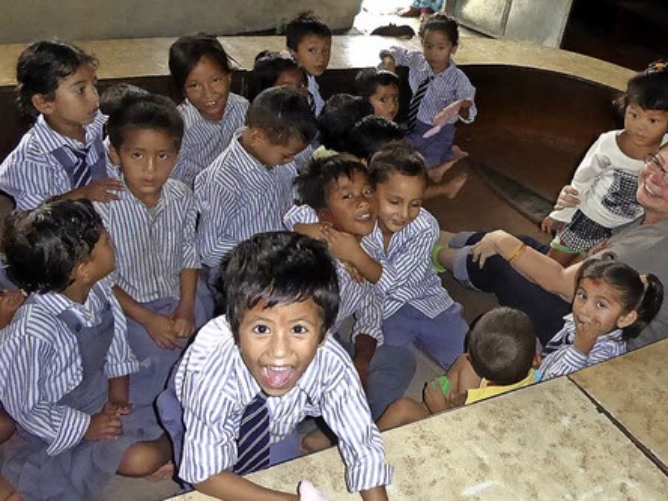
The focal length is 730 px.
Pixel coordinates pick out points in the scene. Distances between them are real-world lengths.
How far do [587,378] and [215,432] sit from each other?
3.02 feet

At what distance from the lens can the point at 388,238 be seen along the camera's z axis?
2.52 m

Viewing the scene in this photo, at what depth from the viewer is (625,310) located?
212 cm

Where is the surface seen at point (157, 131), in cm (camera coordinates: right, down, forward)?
(-55, -37, 227)

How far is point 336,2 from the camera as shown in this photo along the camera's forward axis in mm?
6791

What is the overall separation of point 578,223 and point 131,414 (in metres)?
2.01

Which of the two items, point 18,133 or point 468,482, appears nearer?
point 468,482

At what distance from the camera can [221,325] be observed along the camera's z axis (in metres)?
1.51

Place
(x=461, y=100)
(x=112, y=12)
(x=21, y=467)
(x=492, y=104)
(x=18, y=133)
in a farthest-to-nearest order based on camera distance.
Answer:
(x=112, y=12)
(x=492, y=104)
(x=461, y=100)
(x=18, y=133)
(x=21, y=467)

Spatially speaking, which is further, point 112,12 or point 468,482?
point 112,12

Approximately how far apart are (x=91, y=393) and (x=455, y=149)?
265 centimetres

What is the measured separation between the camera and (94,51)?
11.8 ft

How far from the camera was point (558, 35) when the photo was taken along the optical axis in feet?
21.3

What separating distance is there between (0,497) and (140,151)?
1.05 meters

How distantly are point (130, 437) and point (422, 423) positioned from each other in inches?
38.2

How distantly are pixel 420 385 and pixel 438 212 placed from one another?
4.59 feet

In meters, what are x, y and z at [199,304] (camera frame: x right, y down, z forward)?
(-0.49, 0.20, 2.68)

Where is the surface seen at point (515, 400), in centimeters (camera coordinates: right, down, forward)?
(41, 34, 165)

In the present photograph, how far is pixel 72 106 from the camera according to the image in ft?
8.37

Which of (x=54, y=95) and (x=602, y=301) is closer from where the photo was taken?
(x=602, y=301)

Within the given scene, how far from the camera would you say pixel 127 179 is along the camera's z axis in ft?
7.73

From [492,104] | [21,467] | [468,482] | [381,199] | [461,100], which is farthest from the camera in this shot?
[492,104]

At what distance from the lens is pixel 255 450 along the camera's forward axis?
1.59 m
